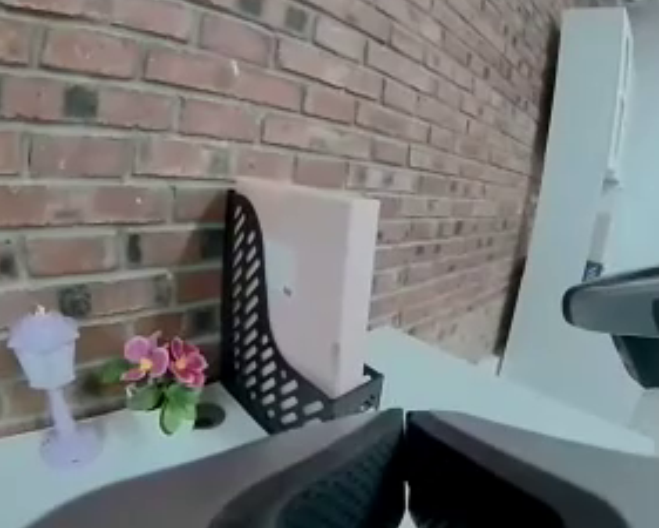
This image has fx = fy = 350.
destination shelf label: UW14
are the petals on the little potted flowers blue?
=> no, they're pink
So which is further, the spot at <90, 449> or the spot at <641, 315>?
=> spot at <90, 449>
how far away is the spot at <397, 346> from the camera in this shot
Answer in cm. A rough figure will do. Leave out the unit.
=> 74
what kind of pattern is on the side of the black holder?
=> it has rows of slanted slot-shaped holes cut through it.
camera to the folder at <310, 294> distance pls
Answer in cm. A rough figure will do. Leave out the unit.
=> 37
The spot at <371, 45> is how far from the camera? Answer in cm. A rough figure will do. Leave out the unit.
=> 59
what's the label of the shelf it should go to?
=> UW14
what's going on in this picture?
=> a gripper is over a white surface by a brick wall, with a small lamp-shaped ornament, a little pot of pink flowers and a black file holder with a pale box file in it.
